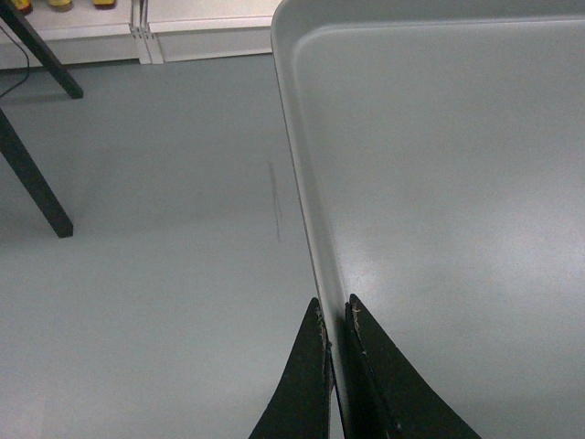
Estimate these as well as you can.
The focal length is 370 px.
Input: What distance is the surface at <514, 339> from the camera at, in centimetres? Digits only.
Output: 10.2
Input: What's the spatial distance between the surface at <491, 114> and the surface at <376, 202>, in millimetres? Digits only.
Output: 66
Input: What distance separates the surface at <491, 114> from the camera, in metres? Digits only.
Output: 0.143
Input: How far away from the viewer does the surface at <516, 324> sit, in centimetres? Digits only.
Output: 10.4
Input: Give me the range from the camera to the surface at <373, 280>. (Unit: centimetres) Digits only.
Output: 10.7
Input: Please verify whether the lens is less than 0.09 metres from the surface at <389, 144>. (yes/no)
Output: No
